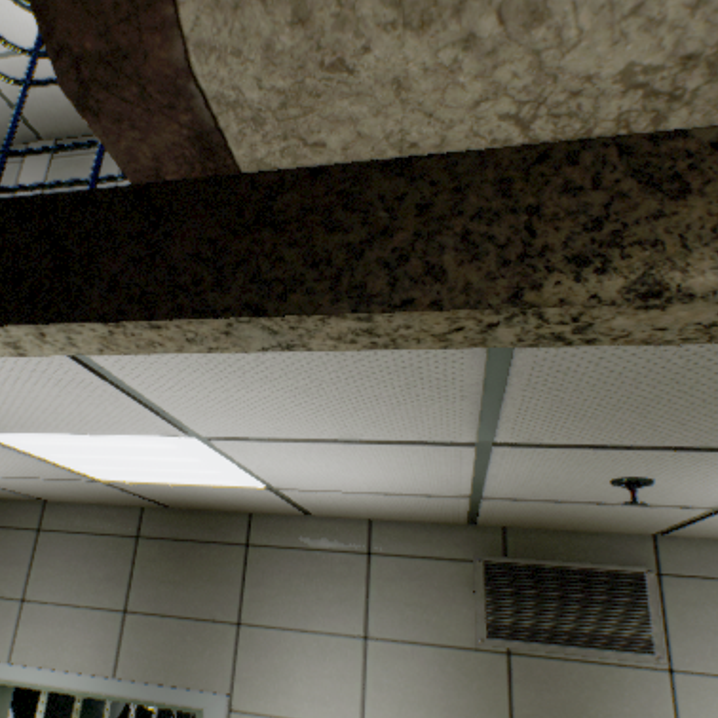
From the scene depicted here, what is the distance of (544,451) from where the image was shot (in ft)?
6.77

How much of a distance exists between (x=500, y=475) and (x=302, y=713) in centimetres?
218

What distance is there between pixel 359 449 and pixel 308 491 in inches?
39.6

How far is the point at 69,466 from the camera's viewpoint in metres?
2.86

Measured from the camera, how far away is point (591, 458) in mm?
2121

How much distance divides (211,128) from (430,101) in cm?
36

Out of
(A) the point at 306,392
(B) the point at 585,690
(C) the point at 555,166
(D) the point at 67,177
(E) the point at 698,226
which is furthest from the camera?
(D) the point at 67,177

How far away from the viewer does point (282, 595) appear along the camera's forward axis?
3.84 metres

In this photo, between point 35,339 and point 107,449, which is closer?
point 35,339

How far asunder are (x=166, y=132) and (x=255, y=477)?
6.95ft

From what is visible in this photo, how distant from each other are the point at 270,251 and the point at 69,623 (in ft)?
13.0

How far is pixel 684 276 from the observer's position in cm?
93

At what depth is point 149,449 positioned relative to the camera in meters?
2.39

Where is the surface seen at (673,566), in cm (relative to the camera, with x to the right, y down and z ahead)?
(173, 117, 365)

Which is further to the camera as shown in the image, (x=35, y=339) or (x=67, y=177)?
(x=67, y=177)

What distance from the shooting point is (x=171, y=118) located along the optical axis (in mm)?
994

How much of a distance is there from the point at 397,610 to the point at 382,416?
237 cm

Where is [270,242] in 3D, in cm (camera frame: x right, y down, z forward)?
(-16, -20, 105)

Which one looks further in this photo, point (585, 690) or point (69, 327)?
point (585, 690)

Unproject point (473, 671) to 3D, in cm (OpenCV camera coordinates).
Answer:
(63, 179, 356)

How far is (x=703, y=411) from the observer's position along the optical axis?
161cm

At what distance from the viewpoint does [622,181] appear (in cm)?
100

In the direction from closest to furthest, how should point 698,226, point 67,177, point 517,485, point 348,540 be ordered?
point 698,226 → point 517,485 → point 348,540 → point 67,177
